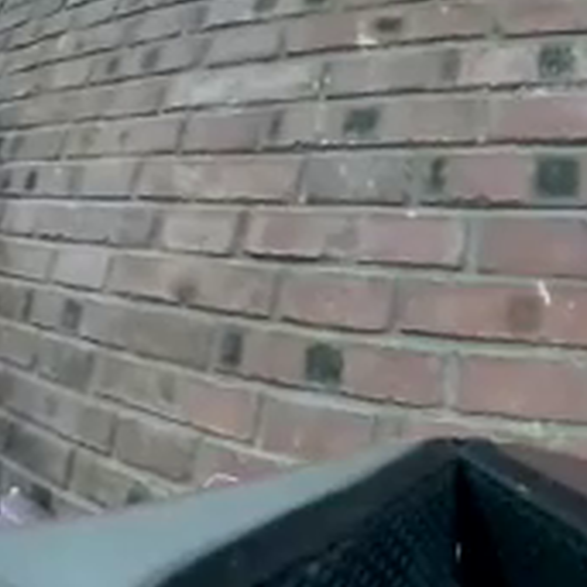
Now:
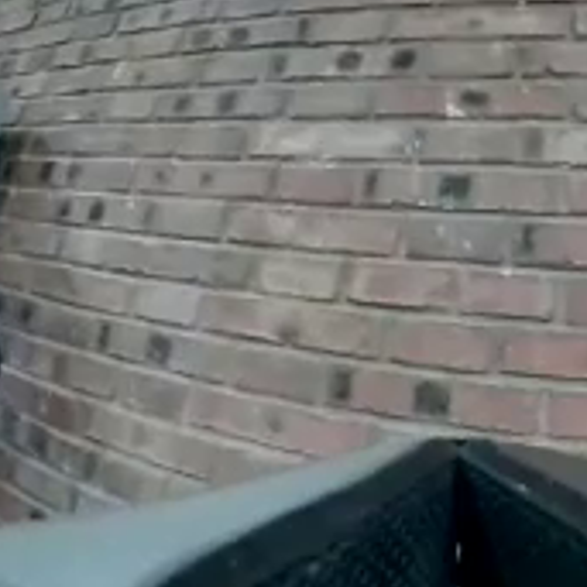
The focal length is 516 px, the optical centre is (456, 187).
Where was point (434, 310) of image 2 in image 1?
[330, 261]
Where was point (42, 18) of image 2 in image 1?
[7, 5]
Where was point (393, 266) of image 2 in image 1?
[291, 213]
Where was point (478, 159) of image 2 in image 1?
[388, 89]
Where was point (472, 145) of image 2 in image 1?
[382, 75]
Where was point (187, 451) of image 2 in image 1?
[89, 421]
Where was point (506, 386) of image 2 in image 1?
[406, 348]
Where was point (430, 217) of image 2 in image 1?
[333, 157]
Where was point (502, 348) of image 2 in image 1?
[404, 303]
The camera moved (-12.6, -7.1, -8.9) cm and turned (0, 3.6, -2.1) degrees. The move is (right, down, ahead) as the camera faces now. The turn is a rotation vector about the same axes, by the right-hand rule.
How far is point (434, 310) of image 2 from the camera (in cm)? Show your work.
Same point in image 1: (330, 261)
Lens distortion: small
Corrected for the turn = (330, 261) rotated by (0, -3.6, 2.1) degrees = (292, 257)
Shift in x = 292 - 434 = -142 px
Pixels from centre = 292 - 456 = -164 px
Depth = (focal length × move right - pixels from centre × move ahead) / shift = (516 × (-12.6) - (-164) × (-8.9)) / (-142) = (-6501.6 - 1459.6) / (-142) = -7961.2 / (-142) = 56.1 cm
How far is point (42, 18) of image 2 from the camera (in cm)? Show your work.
Same point in image 1: (7, 5)
Lens distortion: too large to triangulate
Depth by eye ≈ 90.8 cm
